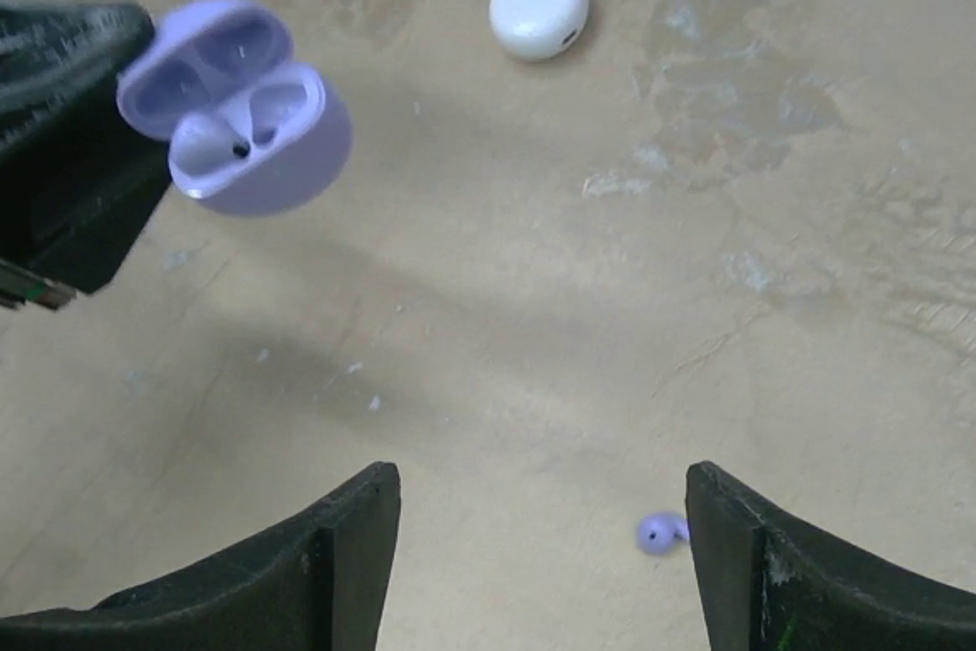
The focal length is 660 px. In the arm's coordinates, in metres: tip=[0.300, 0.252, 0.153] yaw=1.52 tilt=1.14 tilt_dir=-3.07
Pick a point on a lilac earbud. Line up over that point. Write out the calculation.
Lilac earbud: at (661, 531)
Going straight down, the gripper lands at: (629, 516)
Offset right in the image ≈ 0.013 m
Offset up in the image ≈ -0.006 m
Image right, in the arm's axes = (cos(yaw), sin(yaw)) = (cos(1.52), sin(1.52)) = (0.051, 0.999)
Image up, in the arm's axes = (-sin(yaw), cos(yaw)) = (-0.999, 0.051)
Move = offset right × image right + offset up × image up = 0.013 × (0.051, 0.999) + (-0.006) × (-0.999, 0.051) = (0.007, 0.013) m
Goal = tip + move = (0.300, 0.252) + (0.007, 0.013) = (0.307, 0.265) m
Length of the move = √(0.007² + 0.013²) = 0.015 m
Already lined up (within 0.02 m)? 0.015 < 0.02, so yes
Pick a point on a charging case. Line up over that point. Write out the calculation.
Charging case: at (218, 61)
Going straight down, the gripper lands at: (629, 516)
Offset right in the image ≈ -0.078 m
Offset up in the image ≈ 0.105 m
Image right, in the arm's axes = (cos(yaw), sin(yaw)) = (cos(1.52), sin(1.52)) = (0.051, 0.999)
Image up, in the arm's axes = (-sin(yaw), cos(yaw)) = (-0.999, 0.051)
Move = offset right × image right + offset up × image up = -0.078 × (0.051, 0.999) + 0.105 × (-0.999, 0.051) = (-0.109, -0.073) m
Goal = tip + move = (0.300, 0.252) + (-0.109, -0.073) = (0.191, 0.179) m
Length of the move = √((-0.109)² + (-0.073)²) = 0.131 m
Already lined up (within 0.02 m)? 0.131 ≥ 0.02, so no
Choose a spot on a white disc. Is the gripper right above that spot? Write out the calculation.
White disc: at (534, 27)
Going straight down, the gripper lands at: (629, 516)
Offset right in the image ≈ -0.035 m
Offset up in the image ≈ 0.229 m
Image right, in the arm's axes = (cos(yaw), sin(yaw)) = (cos(1.52), sin(1.52)) = (0.051, 0.999)
Image up, in the arm's axes = (-sin(yaw), cos(yaw)) = (-0.999, 0.051)
Move = offset right × image right + offset up × image up = -0.035 × (0.051, 0.999) + 0.229 × (-0.999, 0.051) = (-0.231, -0.023) m
Goal = tip + move = (0.300, 0.252) + (-0.231, -0.023) = (0.069, 0.229) m
Length of the move = √((-0.231)² + (-0.023)²) = 0.232 m
Lined up (within 0.02 m)? 0.232 ≥ 0.02, so no
